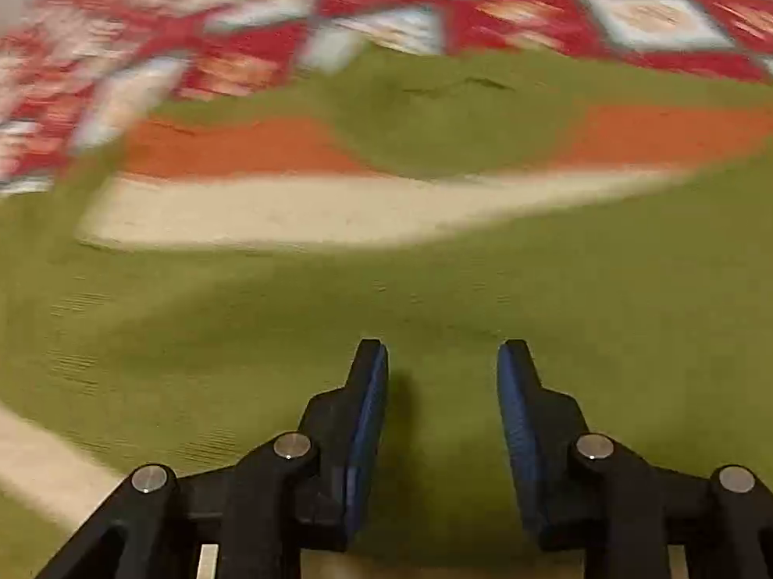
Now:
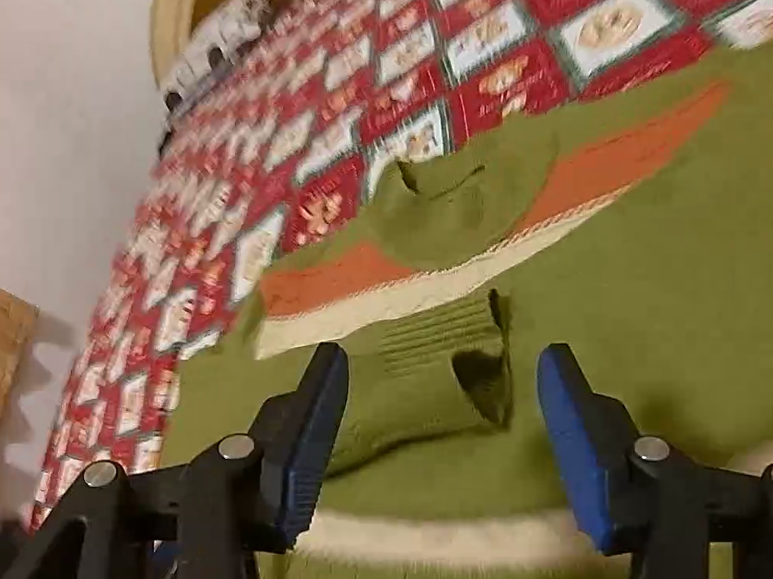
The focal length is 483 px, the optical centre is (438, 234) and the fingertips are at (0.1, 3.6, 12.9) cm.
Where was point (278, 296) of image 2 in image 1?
[148, 150]
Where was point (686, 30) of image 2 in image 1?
[739, 55]
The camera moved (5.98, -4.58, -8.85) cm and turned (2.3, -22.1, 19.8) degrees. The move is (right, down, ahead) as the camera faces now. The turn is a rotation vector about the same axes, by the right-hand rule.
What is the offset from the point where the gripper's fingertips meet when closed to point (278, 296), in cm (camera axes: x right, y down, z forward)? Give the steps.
Match in image 1: (148, 150)
Lens distortion: too large to triangulate
Depth by eye ≈ 35.8 cm
Right of the camera ≈ -12.4 cm
Down from the camera ≈ 4.8 cm
From the fingertips = (right, down, depth) − fingertips = (-12.4, 4.8, 35.8) − (0.1, 3.6, 12.9) = (-12.5, 1.2, 22.9) cm
Between the fingers? no
